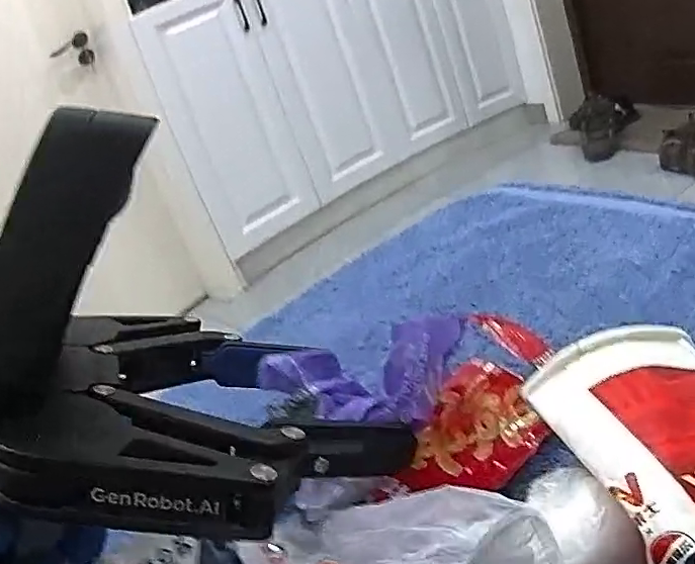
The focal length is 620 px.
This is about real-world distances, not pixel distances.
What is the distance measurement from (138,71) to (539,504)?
6.059 ft

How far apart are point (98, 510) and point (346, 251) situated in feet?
5.950

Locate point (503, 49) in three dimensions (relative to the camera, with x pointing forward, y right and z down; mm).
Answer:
(2455, 579, -1001)

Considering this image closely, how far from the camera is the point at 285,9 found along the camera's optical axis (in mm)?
1916

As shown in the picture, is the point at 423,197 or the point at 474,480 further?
the point at 423,197

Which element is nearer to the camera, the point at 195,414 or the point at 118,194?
the point at 118,194

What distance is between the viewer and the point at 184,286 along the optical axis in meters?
2.040

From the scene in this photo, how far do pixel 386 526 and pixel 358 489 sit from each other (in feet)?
0.218

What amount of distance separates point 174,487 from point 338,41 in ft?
6.843

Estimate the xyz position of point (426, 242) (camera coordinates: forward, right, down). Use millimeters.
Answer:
(415, 51, -27)

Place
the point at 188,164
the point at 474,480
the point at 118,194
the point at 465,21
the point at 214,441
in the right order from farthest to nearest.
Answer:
the point at 465,21 > the point at 188,164 > the point at 474,480 > the point at 214,441 > the point at 118,194

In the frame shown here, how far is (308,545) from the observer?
199 millimetres

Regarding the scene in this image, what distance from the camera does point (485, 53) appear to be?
7.890ft

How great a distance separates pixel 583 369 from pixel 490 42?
8.227 ft

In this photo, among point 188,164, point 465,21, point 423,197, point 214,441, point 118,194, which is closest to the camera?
point 118,194

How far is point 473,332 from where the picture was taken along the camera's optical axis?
29.3cm

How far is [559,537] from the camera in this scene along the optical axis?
12.2 cm

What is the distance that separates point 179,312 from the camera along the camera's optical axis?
204.4 centimetres

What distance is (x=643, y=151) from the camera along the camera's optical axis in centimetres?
182.9

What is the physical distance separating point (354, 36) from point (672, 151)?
1.121 metres

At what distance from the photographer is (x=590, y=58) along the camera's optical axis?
2.454 m

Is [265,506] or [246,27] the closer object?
[265,506]

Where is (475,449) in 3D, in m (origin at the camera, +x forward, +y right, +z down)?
(0.216, 0.046, 0.060)
